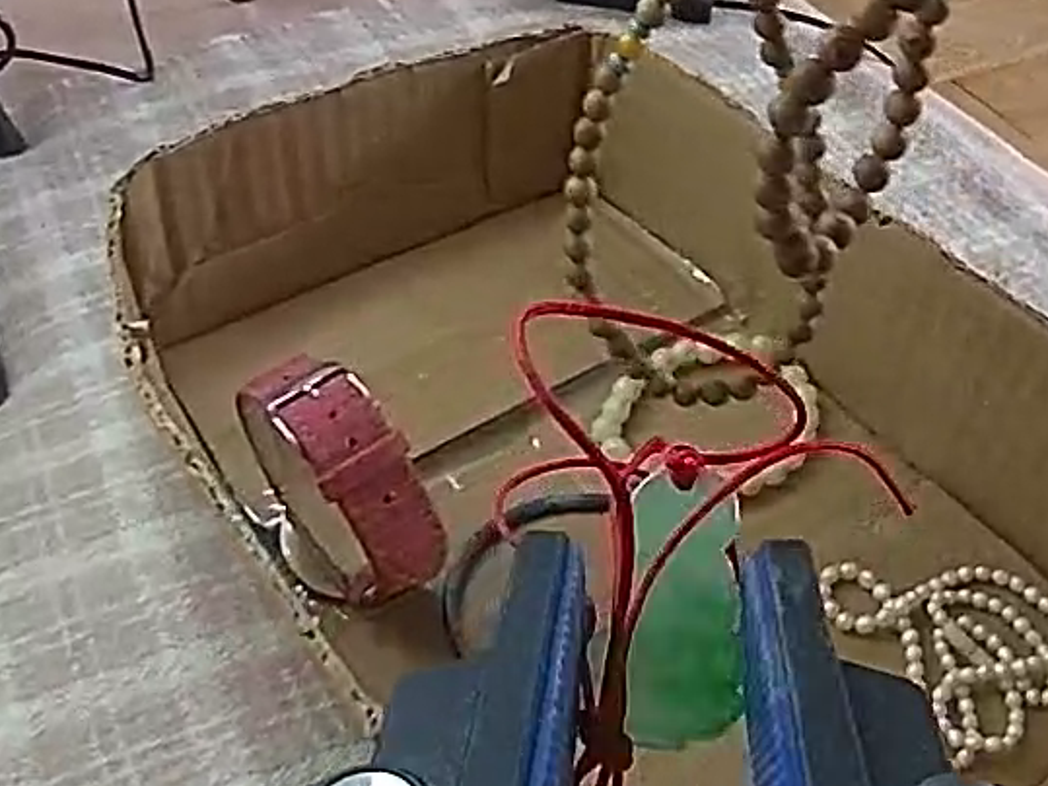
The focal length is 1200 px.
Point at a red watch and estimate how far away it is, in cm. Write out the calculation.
Position in the image: (310, 415)
Endpoints: (281, 362), (383, 602)
Span in pixels = √((383 - 281)² + (602 - 362)²) = 261 px
True span ≈ 5.6 cm
Depth = focal length · true span / span in pixels = 1200 · 5.6 / 261 = 25.7 cm
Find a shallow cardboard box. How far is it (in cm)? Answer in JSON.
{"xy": [374, 222], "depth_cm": 35.6}
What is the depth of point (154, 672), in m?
0.25
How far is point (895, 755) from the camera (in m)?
0.09
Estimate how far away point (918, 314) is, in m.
0.30
